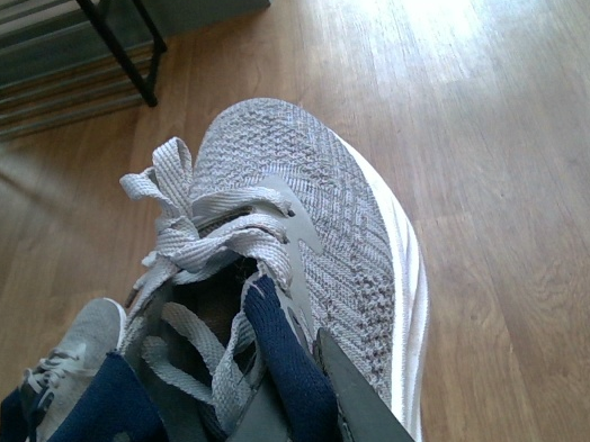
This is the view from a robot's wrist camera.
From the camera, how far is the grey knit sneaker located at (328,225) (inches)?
5.8 in
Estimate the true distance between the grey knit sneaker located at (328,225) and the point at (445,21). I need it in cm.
81.4 cm
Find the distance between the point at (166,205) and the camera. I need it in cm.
12.5 cm
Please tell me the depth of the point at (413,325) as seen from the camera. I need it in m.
0.139 m
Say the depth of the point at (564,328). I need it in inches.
20.5 in
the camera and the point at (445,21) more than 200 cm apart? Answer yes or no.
no
